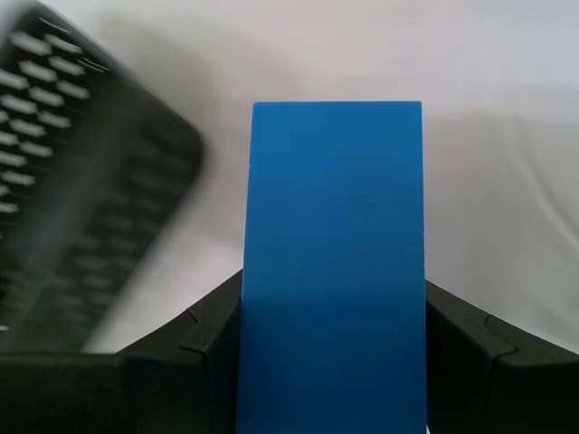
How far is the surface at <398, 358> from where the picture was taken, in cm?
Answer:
7.2 centimeters
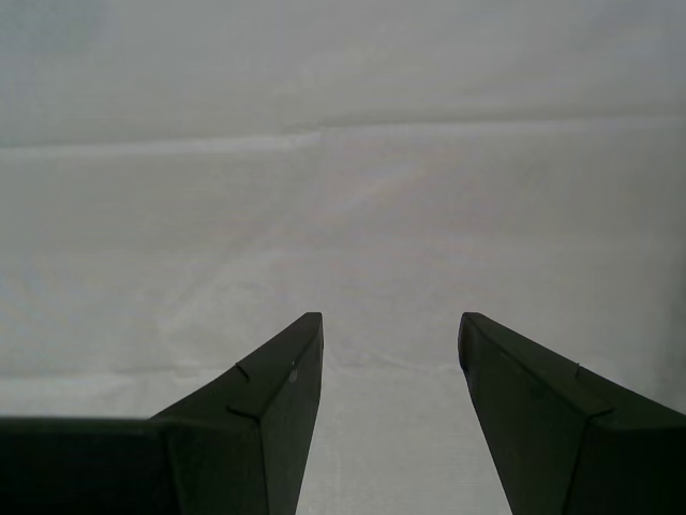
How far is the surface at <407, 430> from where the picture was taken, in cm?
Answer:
26.6 centimeters
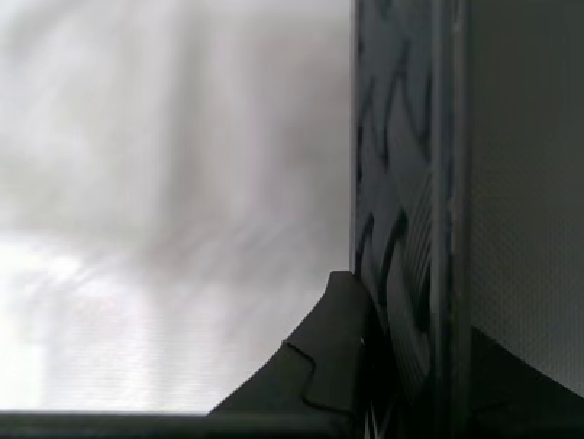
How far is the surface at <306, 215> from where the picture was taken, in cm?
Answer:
18.4 centimeters
